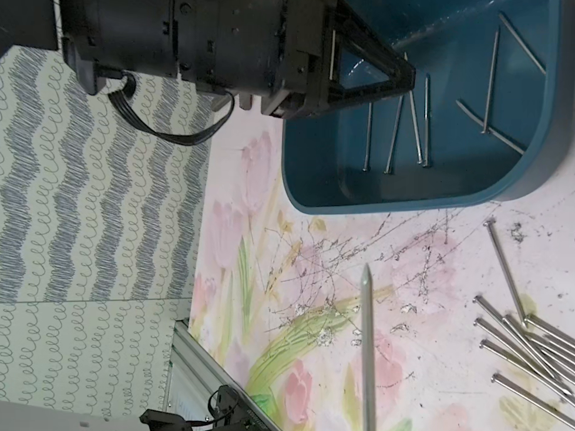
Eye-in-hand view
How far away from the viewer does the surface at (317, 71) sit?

Depth: 23.8 cm.

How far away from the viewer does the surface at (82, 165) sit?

Depth: 65.1 cm.

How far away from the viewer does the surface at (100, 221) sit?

Depth: 67.3 cm.

